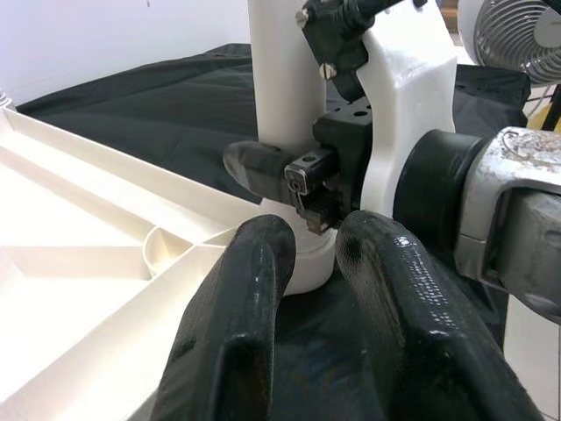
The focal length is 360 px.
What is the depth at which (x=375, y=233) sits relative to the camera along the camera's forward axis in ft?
0.251

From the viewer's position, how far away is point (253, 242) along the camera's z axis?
0.266 feet

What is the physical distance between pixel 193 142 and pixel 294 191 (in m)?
0.260

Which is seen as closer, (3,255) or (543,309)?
(543,309)

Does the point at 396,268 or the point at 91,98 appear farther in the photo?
the point at 91,98

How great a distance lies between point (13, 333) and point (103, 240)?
0.072 m

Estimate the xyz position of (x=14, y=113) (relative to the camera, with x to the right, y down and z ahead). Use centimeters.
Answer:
(-27.0, -9.6, 35.4)

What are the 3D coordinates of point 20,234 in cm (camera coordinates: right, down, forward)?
(-18.8, 1.8, 25.2)

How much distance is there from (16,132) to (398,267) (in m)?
0.429

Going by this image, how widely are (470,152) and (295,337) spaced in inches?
4.56

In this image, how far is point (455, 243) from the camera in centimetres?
12.3

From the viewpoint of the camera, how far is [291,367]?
163 millimetres

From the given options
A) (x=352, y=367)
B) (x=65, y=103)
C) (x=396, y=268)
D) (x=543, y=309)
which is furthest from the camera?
(x=65, y=103)

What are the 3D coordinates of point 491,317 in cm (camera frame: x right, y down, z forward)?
(10.9, 5.6, 18.6)

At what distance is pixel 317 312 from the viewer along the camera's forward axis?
18.8 cm

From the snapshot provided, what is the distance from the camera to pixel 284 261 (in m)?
0.091

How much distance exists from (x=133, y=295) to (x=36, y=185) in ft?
0.692

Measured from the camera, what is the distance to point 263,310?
62 mm

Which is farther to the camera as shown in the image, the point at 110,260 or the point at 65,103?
the point at 65,103

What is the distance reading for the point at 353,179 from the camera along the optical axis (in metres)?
0.135

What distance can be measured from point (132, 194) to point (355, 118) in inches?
7.49

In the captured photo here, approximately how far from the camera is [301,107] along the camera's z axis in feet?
0.536

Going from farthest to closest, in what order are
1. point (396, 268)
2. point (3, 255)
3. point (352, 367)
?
point (3, 255), point (352, 367), point (396, 268)
